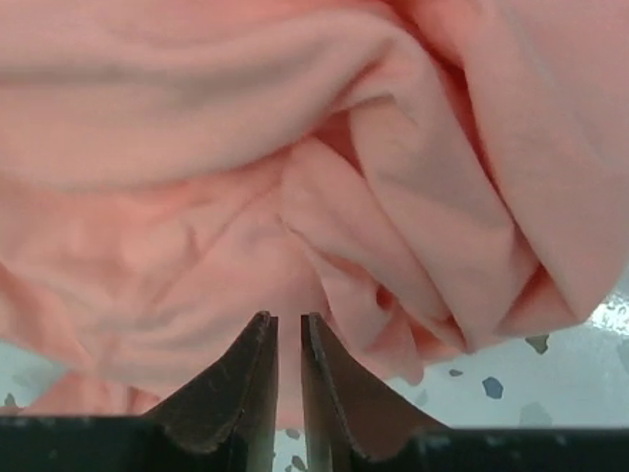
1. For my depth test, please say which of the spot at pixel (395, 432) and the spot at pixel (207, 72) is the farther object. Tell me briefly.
I think the spot at pixel (207, 72).
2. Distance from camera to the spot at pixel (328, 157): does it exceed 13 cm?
Yes.
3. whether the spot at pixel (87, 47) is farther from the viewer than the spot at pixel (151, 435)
Yes.
